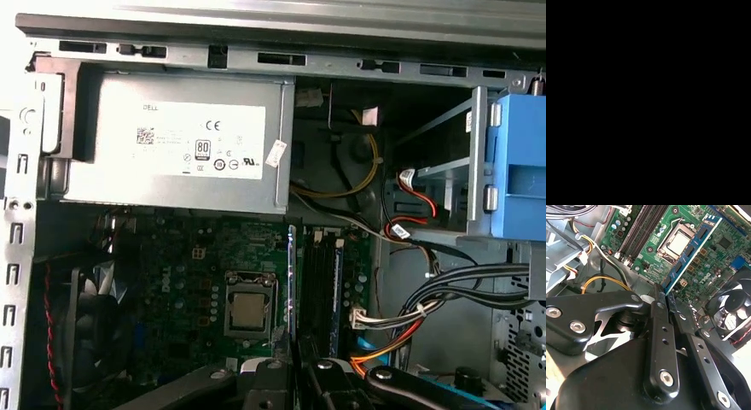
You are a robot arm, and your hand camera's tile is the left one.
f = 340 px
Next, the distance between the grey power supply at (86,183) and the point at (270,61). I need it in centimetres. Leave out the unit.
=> 12.7
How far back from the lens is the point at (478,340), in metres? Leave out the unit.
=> 0.357
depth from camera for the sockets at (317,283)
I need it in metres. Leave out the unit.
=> 0.329
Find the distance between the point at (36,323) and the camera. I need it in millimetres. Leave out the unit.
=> 187
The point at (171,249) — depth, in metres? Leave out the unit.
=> 0.337
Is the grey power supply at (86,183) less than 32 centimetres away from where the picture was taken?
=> yes
